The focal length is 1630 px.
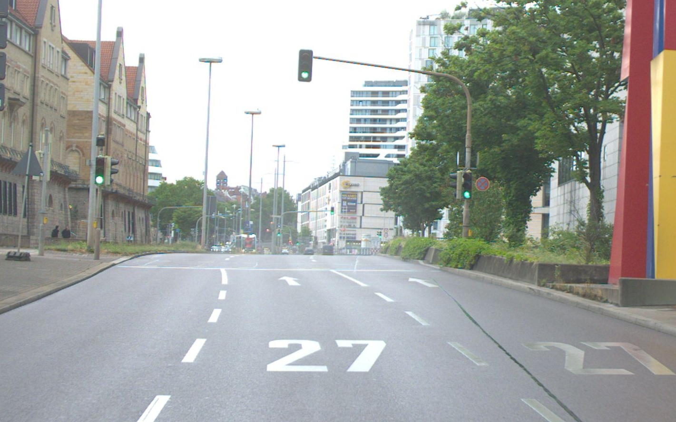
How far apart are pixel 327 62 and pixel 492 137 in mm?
9494

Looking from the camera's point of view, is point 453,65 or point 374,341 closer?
point 374,341

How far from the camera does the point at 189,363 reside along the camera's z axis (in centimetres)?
1625

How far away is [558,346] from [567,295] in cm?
1050

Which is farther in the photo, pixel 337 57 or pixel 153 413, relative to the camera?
pixel 337 57

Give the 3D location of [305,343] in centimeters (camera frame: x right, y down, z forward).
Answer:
(-38, 156, 1926)

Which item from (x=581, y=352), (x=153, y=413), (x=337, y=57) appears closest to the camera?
(x=153, y=413)

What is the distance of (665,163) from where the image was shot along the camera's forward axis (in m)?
31.0

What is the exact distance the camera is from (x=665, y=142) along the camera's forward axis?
3100 centimetres

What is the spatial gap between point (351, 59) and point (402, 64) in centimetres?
156

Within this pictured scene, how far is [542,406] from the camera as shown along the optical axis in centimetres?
1329

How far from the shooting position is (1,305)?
77.6 feet

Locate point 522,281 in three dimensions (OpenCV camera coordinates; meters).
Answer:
(3.93, 1.49, 34.71)

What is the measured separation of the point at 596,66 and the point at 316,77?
33.4 feet

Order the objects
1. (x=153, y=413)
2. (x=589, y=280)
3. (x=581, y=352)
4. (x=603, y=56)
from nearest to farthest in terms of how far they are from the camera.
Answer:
(x=153, y=413)
(x=581, y=352)
(x=589, y=280)
(x=603, y=56)

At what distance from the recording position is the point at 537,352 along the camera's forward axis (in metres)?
18.3

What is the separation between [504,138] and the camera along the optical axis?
5703 cm

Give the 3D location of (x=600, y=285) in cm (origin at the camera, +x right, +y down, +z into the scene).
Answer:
(460, 129, 2845)

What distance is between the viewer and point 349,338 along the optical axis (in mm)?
20003

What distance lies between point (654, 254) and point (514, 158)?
26.2m

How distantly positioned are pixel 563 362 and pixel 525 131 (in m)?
39.1

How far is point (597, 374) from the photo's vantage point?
15.9 m

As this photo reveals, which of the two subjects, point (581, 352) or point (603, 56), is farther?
point (603, 56)
